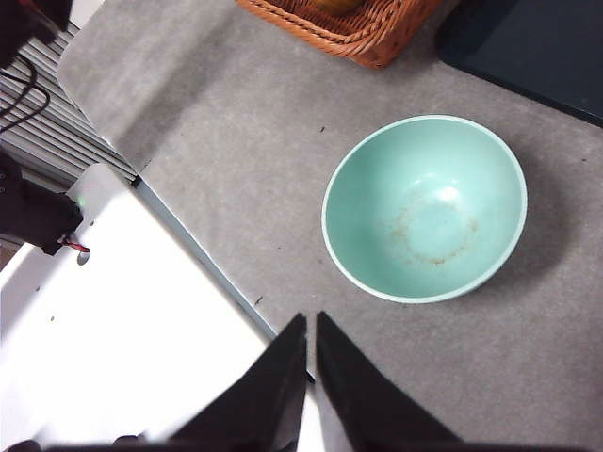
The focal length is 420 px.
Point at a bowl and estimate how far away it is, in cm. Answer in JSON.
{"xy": [426, 202], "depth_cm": 30.9}
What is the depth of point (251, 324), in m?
0.339
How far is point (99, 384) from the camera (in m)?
0.384
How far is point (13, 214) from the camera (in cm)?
42.1
